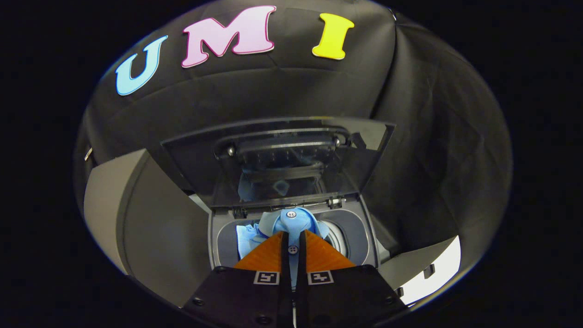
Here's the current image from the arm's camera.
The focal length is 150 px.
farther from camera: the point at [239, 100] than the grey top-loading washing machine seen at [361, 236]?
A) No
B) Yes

B

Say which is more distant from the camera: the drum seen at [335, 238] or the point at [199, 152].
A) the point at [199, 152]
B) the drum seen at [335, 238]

B

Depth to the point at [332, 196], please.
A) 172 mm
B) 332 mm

B

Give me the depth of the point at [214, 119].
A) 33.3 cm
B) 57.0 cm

B

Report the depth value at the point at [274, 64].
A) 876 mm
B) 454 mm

B

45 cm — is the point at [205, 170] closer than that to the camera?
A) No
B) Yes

B

